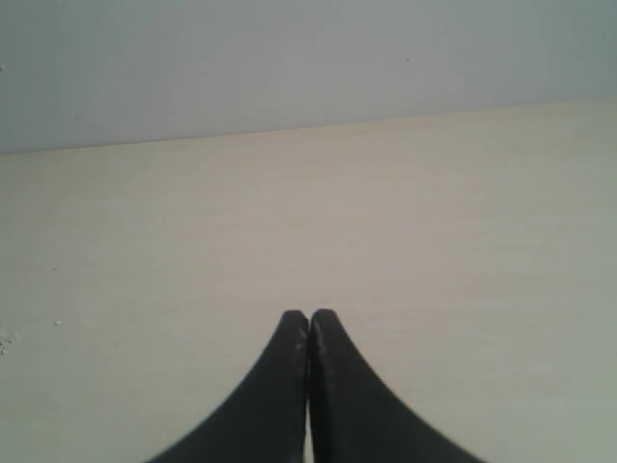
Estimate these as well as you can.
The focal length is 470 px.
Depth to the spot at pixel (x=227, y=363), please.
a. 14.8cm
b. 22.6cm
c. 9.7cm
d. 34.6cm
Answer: d
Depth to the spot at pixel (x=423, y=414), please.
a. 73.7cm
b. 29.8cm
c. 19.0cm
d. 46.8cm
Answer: b
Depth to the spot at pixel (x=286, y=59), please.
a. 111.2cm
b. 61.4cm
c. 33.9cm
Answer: b
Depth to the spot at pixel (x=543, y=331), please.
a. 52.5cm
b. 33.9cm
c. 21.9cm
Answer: b
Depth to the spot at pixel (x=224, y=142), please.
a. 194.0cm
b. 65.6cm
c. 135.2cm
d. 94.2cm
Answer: b
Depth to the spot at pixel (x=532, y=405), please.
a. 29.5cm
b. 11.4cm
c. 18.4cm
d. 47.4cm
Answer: a
